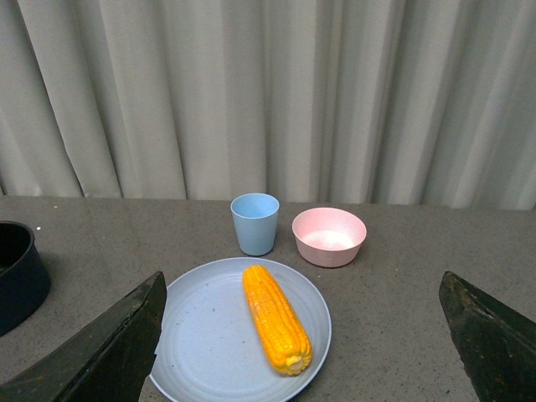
In a straight line, how far is the corn from the fingertips? [cm]
Answer:
28.4 cm
how far ahead along the gripper direction is the plate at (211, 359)
[cm]
Answer:
16.7 cm
Does the plate lie left or right of the jaws?
Answer:
Left
Camera frame question: should the TCP go up or down to point at the plate?
Answer:
Down
